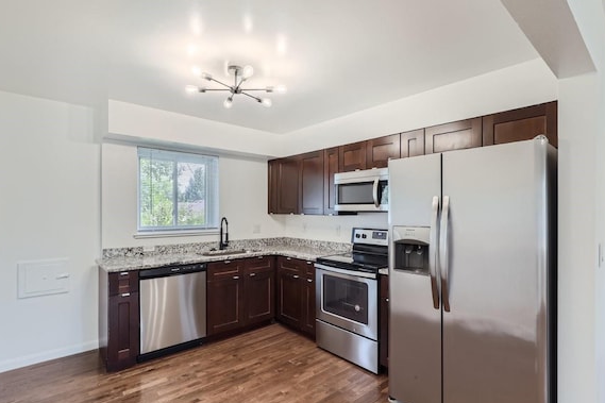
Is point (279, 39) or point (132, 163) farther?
point (132, 163)

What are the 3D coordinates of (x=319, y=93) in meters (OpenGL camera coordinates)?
(0.16, 1.01, -3.09)

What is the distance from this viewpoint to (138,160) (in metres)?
3.79

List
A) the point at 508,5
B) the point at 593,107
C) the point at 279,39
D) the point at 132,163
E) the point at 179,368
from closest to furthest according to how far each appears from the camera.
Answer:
the point at 508,5
the point at 593,107
the point at 279,39
the point at 179,368
the point at 132,163

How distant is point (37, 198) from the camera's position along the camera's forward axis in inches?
128

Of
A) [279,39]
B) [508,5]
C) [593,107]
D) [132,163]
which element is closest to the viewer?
[508,5]

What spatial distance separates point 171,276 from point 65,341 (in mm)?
1228

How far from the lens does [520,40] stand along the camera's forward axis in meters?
2.07

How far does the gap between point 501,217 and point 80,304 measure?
3.88m

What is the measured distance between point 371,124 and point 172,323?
2.91 m

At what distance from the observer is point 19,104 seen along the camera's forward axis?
3188mm

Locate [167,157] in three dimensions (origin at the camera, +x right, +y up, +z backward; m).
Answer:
(-1.62, 0.52, -4.02)

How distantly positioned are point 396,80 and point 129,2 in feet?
6.40

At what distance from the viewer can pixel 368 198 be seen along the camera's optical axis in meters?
3.30

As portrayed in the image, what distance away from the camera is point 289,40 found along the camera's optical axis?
7.04ft

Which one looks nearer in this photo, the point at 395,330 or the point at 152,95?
the point at 395,330

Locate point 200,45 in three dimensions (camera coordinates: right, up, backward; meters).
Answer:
(-0.67, 1.03, -2.22)

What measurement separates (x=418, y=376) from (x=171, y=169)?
3.43m

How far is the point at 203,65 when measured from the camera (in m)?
2.52

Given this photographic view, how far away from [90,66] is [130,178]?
1403 millimetres

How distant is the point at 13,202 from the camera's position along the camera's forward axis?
3.12m

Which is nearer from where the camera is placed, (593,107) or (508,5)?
(508,5)

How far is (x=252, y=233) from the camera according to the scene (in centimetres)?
472
